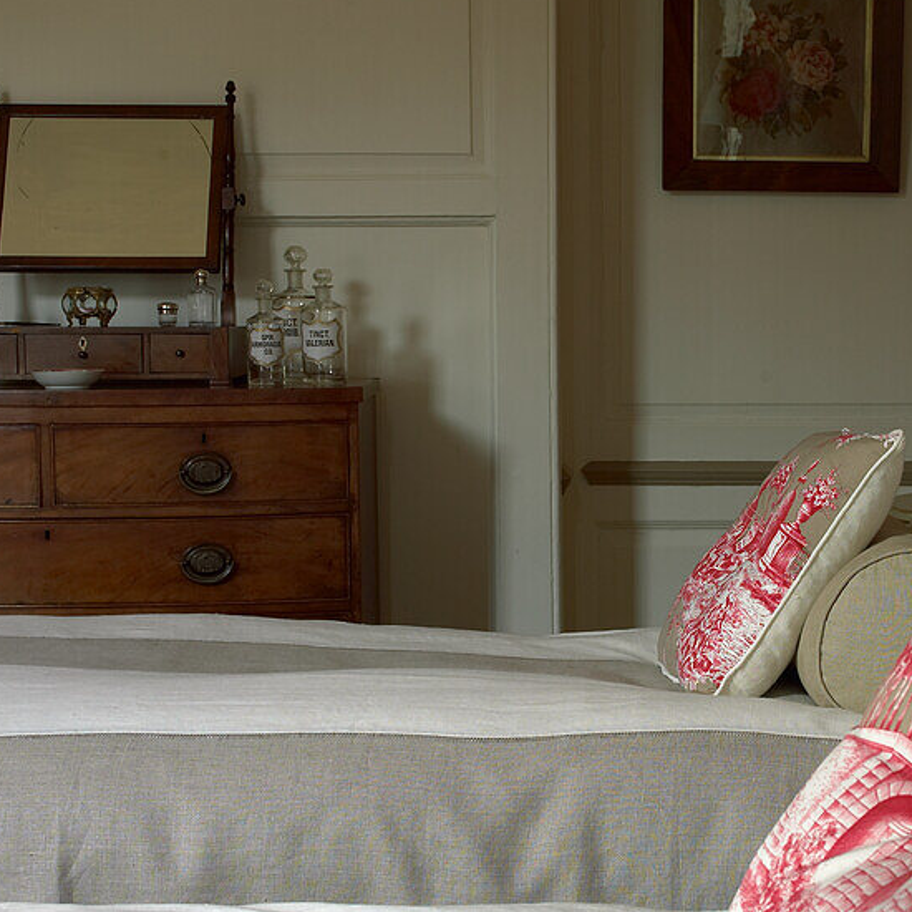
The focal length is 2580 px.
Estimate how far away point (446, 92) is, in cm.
493.4
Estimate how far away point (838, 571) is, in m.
2.971
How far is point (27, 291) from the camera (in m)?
5.001
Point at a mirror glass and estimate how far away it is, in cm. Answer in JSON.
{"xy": [105, 188], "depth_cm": 492.5}
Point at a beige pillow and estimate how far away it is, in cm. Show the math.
Location: (778, 562)
Endpoints: (682, 685), (892, 430)
Span in the image = √((892 − 682)² + (685 − 430)²) = 330 px
Physical span ≈ 38.6 cm
Distance = focal length × physical span / span in the image = 2580 × 38.6 / 330 = 301.8 cm
